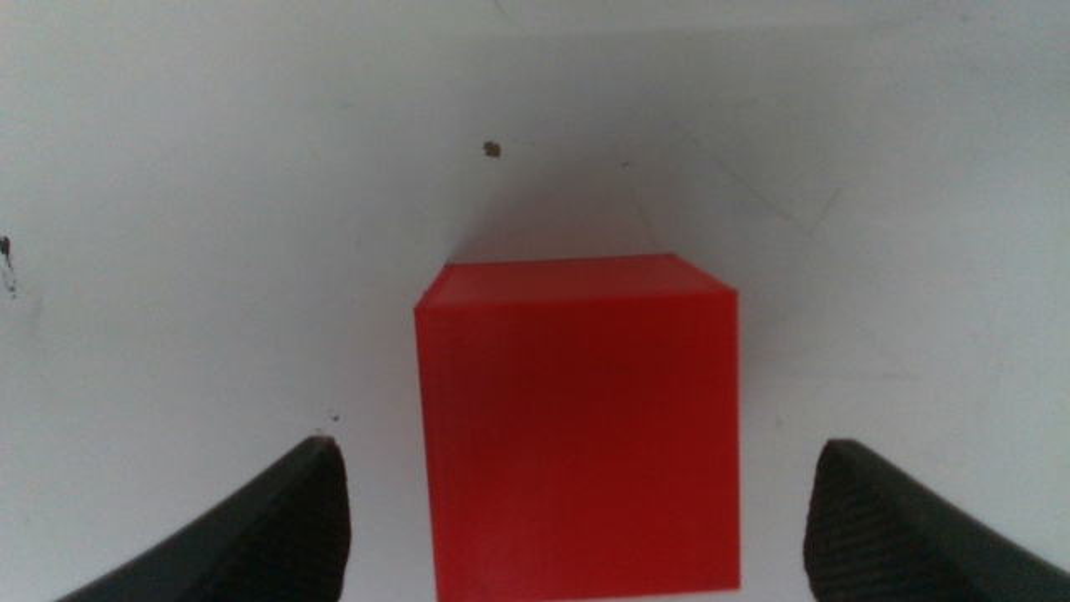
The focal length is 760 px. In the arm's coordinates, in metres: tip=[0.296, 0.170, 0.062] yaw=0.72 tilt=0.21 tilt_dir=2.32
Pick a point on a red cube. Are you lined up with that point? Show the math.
Red cube: pixel (580, 358)
Spot straight below the gripper: (577, 500)
Error right in the picture ≈ 0.000 m
Error up in the picture ≈ 0.023 m
Picture right, in the arm's axes = (cos(yaw), sin(yaw)) = (cos(0.72), sin(0.72)) = (0.752, 0.659)
Picture up, in the arm's axes = (-sin(yaw), cos(yaw)) = (-0.659, 0.752)
Move = error right × picture right + error up × picture up = 0.000 × (0.752, 0.659) + 0.023 × (-0.659, 0.752) = (-0.015, 0.017) m
Goal = tip + move = (0.296, 0.170) + (-0.015, 0.017) = (0.281, 0.187) m
Length of the move = √((-0.015)² + 0.017²) = 0.023 m
Lined up (within 0.02 m)? 0.023 ≥ 0.02, so no
